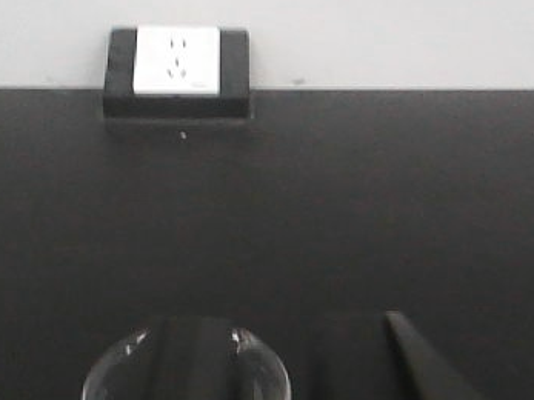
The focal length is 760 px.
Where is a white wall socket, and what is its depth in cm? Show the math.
Pixel: (177, 57)
Edge pixels: (134, 60), (219, 60)
Apparent size = 219 - 134 = 85 px
True size: about 8.6 cm
Depth = focal length * true size / apparent size = 760 * 8.6 / 85 = 76.9 cm
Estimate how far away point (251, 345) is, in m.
0.312
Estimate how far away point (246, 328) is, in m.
0.469
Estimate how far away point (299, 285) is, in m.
0.509
